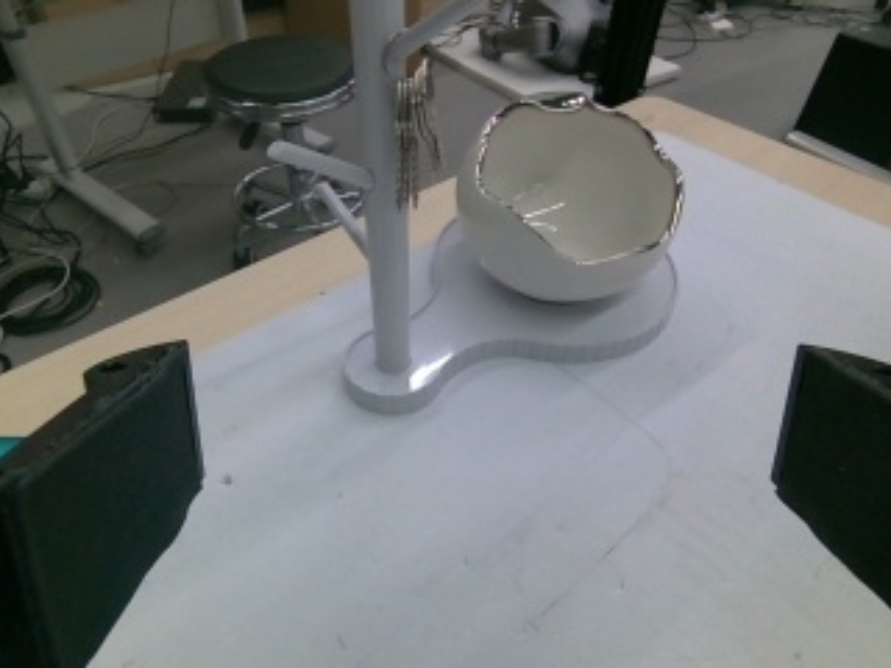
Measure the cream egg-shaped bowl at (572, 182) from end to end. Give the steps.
Real span: about 12.5 cm
Endpoints: (471, 152), (665, 250)
Apparent span = sqrt((665 - 471)^2 + (250 - 152)^2) = 217 px
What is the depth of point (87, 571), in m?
0.06
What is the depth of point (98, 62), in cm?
154.6
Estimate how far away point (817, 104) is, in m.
1.86
